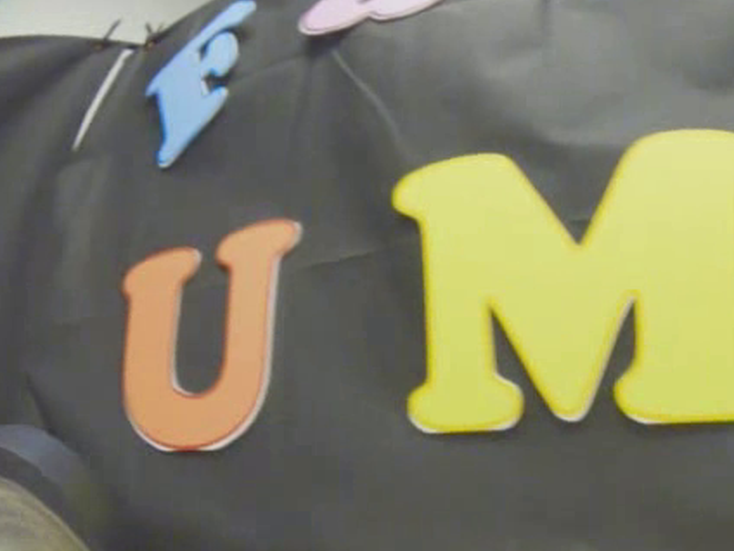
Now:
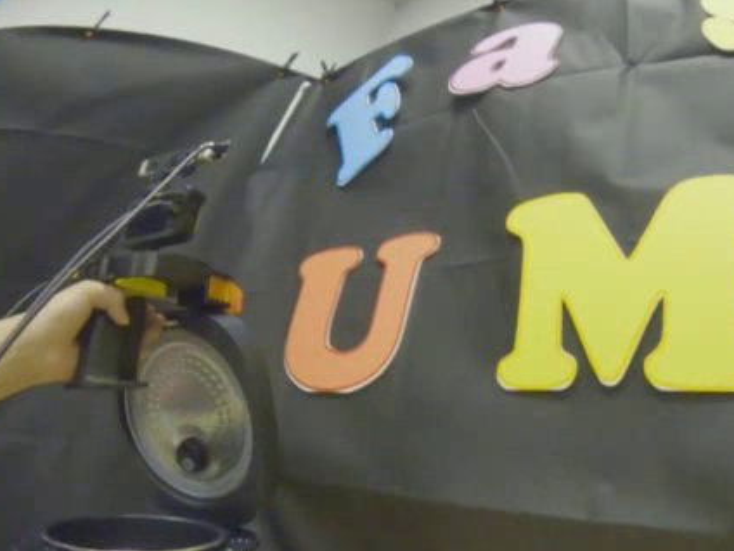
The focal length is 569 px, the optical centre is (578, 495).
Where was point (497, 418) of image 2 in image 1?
[420, 470]
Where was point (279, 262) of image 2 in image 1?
[98, 278]
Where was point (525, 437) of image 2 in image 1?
[463, 493]
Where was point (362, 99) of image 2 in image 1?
[190, 57]
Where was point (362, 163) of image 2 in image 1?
[189, 136]
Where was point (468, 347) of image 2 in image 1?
[361, 376]
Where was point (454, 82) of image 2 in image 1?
[308, 21]
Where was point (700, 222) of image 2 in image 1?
[677, 194]
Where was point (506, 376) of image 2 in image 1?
[423, 415]
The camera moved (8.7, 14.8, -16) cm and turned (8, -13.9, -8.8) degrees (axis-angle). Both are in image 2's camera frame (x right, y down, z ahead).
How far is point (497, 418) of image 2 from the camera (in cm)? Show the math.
Match in image 1: (420, 470)
Lens distortion: too large to triangulate
Estimated depth: about 71.8 cm
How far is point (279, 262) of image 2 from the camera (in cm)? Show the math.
Match in image 1: (98, 278)
Lens distortion: too large to triangulate
Estimated depth: about 90.6 cm
